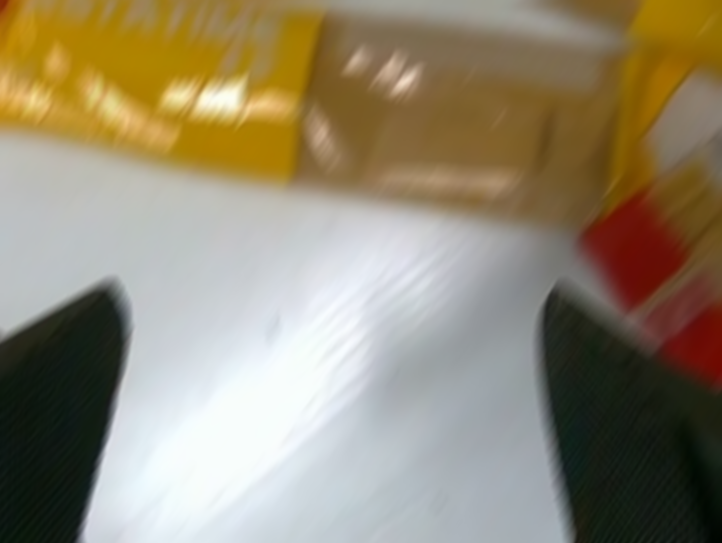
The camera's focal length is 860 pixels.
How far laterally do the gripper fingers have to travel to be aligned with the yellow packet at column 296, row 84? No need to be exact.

22 millimetres left, more or less.

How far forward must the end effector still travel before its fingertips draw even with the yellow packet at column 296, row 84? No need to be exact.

About 183 millimetres, forward only.

